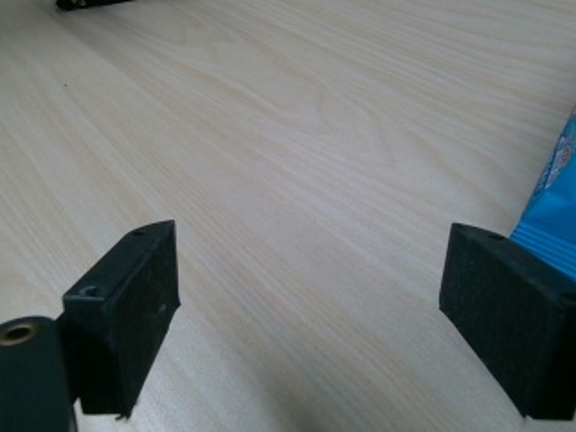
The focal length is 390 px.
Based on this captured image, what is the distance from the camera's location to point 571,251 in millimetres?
126

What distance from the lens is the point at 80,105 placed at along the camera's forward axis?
244 mm

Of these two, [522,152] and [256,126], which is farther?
[256,126]

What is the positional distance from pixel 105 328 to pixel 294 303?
0.312ft

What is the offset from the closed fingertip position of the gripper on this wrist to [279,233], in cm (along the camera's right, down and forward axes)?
(-0.8, 0.1, 5.8)

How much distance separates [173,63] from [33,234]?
5.65 inches

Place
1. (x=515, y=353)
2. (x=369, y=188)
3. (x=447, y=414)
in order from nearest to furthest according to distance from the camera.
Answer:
(x=515, y=353), (x=447, y=414), (x=369, y=188)

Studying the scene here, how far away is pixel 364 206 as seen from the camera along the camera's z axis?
0.571ft

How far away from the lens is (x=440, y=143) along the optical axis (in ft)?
0.630

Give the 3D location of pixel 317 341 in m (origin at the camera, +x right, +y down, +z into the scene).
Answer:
(0.010, 0.045, 0.141)

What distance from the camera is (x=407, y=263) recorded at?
6.13 inches

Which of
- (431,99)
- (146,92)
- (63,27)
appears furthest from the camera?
(63,27)

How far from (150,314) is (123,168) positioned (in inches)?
5.74

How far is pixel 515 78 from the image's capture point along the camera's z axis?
214 mm

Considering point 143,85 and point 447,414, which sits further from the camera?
point 143,85

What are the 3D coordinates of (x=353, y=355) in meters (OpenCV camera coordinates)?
(0.023, 0.049, 0.137)

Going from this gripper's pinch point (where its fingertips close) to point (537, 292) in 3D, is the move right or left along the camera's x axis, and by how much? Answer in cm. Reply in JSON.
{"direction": "right", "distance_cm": 3.9}

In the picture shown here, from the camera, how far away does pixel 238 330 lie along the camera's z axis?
146mm

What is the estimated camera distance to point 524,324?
7.2 centimetres

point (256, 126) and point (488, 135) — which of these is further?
point (256, 126)

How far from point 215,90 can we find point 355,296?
6.08 inches

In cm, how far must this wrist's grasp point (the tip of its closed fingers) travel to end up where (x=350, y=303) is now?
4.8

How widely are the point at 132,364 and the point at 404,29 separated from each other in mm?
255

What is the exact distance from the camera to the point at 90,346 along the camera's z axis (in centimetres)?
6.4

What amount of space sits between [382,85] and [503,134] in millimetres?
68

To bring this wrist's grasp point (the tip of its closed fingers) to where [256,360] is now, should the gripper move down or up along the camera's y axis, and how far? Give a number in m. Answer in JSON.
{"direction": "down", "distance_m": 0.045}

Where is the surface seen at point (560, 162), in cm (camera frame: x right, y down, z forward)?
(8.8, -1.7, 13.0)
